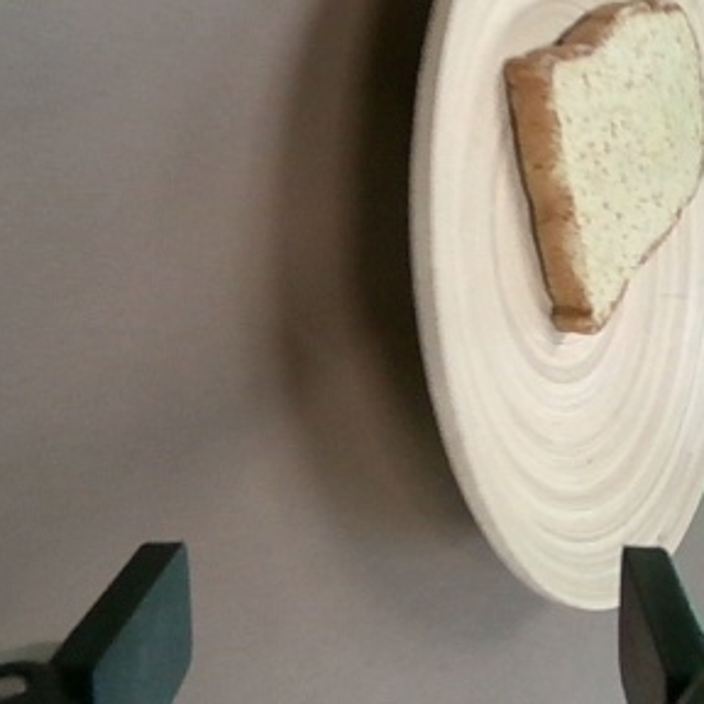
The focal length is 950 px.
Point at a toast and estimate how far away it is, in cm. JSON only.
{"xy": [617, 152], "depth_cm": 39.4}
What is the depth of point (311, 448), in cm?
28.5
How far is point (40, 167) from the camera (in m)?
0.210
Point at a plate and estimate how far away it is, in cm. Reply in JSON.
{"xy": [580, 443], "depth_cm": 39.5}
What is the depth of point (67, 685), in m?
0.115
